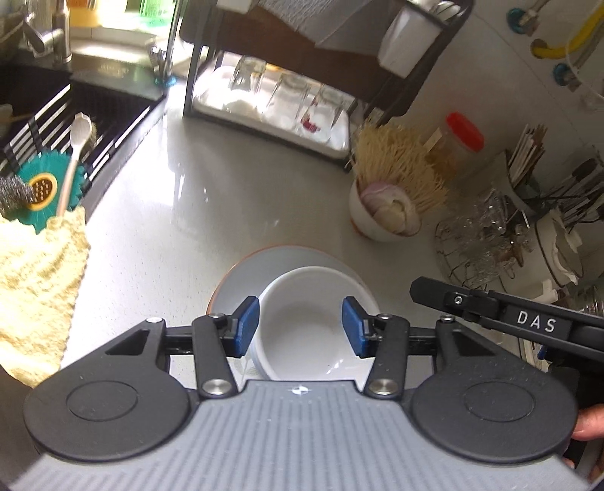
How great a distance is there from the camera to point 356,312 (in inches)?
4.78

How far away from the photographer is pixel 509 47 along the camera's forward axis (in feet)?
1.065

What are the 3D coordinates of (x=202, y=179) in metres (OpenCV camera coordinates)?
(-0.131, -0.077, 0.355)

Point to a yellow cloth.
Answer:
[37, 287]

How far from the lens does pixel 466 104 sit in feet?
1.485

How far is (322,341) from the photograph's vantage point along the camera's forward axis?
0.287 metres

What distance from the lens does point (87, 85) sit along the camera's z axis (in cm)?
36.0

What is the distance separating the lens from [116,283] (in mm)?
252

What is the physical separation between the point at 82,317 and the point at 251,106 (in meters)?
0.410

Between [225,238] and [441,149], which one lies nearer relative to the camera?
[225,238]

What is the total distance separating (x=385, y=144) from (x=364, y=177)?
0.185 feet

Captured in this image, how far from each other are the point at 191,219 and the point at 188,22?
0.338 metres

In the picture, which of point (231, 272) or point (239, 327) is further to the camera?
point (231, 272)

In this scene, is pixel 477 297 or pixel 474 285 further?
pixel 474 285

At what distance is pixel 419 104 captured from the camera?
486 mm

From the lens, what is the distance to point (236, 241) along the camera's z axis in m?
0.335

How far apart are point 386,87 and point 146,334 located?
456 mm

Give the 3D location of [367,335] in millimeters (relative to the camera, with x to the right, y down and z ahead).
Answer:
(26, 38, 105)
